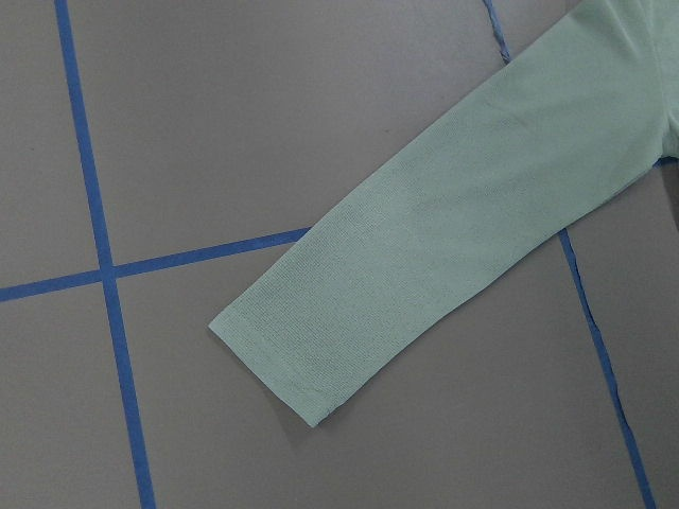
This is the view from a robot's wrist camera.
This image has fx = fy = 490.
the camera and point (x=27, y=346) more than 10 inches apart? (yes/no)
yes
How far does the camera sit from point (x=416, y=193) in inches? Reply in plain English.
Point (x=416, y=193) sits 17.6 inches from the camera.
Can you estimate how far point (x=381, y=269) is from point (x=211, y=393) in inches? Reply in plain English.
The segment joining point (x=211, y=393) and point (x=381, y=269) has a length of 6.7 inches.
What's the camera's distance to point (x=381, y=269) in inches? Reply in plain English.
Measured from the camera, point (x=381, y=269) is 16.7 inches away.
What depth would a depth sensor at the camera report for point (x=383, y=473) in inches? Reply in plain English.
Point (x=383, y=473) has a depth from the camera of 15.5 inches.
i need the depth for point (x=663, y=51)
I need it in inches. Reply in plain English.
Point (x=663, y=51) lies at roughly 21.0 inches from the camera.
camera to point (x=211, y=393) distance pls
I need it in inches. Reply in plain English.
The camera sees point (x=211, y=393) at a depth of 15.1 inches.
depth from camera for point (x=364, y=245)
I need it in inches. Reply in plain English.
Point (x=364, y=245) is at a depth of 16.8 inches.
